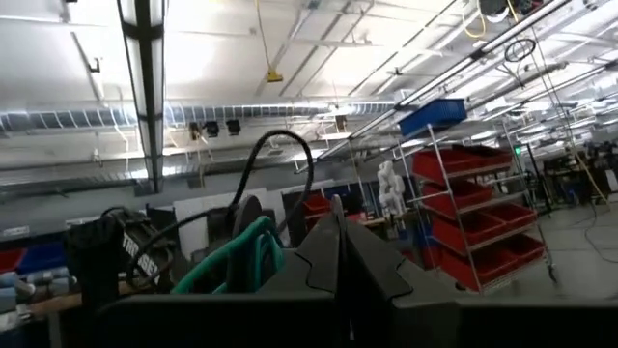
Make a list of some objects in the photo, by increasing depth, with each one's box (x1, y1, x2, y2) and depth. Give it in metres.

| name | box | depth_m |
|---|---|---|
| red plastic bin | [441, 247, 518, 291] | 2.741 |
| blue plastic bin | [399, 99, 466, 138] | 2.763 |
| red plastic bin | [433, 213, 506, 254] | 2.795 |
| red plastic bin | [422, 181, 492, 219] | 2.831 |
| red plastic bin | [411, 149, 483, 185] | 2.937 |
| red plastic bin | [504, 234, 545, 266] | 2.968 |
| red plastic bin | [453, 145, 512, 167] | 3.029 |
| red plastic bin | [484, 203, 536, 231] | 3.043 |
| red plastic bin | [0, 248, 25, 274] | 3.079 |
| white robot figure | [378, 160, 406, 217] | 3.314 |

